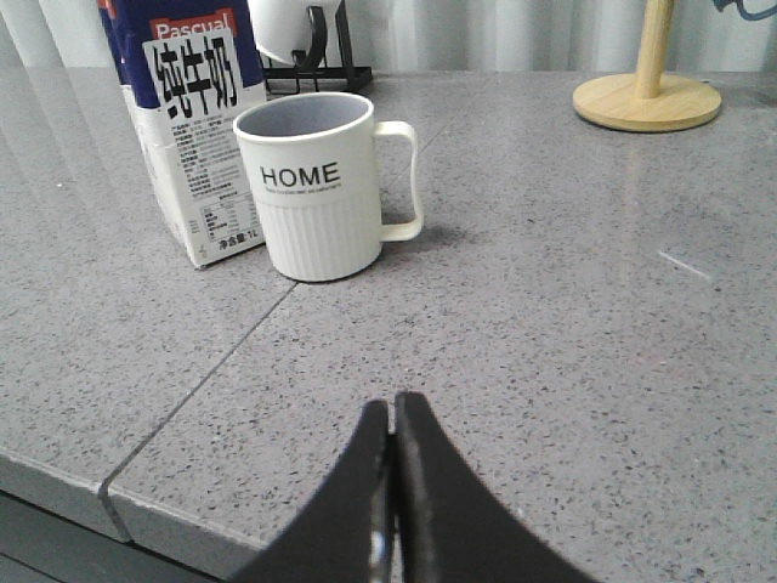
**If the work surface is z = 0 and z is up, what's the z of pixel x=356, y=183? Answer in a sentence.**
Its height is 62 millimeters.

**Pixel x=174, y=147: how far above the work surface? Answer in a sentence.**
It's 84 millimeters up.

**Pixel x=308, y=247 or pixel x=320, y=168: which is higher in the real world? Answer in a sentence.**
Pixel x=320, y=168 is higher.

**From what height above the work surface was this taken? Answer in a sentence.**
The camera is at 209 millimeters.

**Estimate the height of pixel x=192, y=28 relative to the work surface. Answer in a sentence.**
It's 145 millimeters up.

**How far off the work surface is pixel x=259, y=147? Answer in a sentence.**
Its height is 92 millimeters.

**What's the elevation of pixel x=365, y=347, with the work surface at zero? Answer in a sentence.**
It's 0 millimeters up.

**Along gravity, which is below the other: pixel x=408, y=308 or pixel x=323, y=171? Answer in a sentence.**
It's pixel x=408, y=308.

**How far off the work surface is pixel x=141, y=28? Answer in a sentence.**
It's 151 millimeters up.

